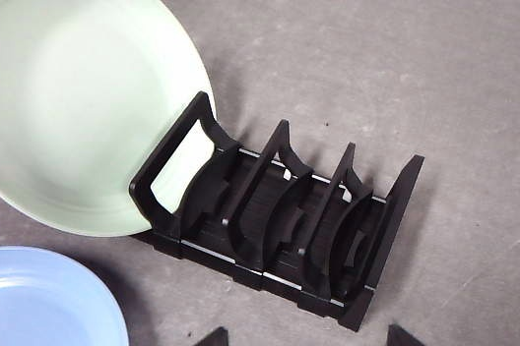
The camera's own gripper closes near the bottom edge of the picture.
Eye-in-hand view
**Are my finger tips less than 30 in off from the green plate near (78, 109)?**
yep

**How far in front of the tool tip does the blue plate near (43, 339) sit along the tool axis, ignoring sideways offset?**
16.3 cm

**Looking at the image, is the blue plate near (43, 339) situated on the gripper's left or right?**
left

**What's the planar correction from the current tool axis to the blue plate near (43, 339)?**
left 18.7 cm and down 11.1 cm

